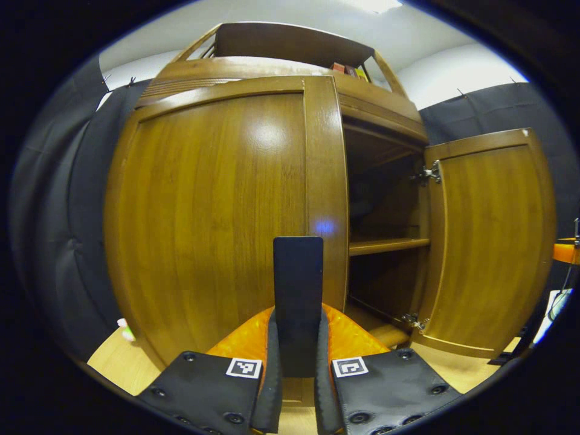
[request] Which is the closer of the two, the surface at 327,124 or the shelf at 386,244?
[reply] the surface at 327,124
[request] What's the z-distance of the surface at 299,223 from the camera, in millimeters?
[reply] ~153 mm
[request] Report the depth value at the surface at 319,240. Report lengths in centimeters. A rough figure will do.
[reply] ~11 cm
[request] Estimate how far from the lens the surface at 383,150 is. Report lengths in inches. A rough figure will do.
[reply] ~14 in
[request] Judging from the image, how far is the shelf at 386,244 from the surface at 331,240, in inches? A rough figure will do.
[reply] ~8 in
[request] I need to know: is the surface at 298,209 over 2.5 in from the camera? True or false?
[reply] true
